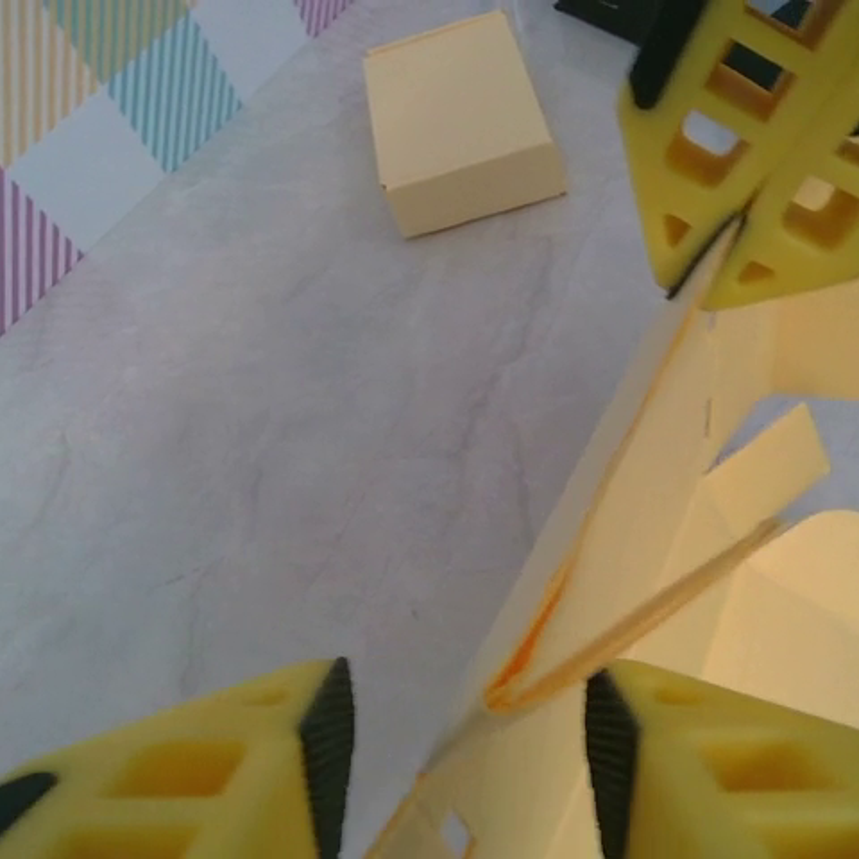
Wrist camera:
EE-frame delta to the finished folded yellow box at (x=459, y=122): 0.00 m to the left / 0.05 m up / 0.39 m forward
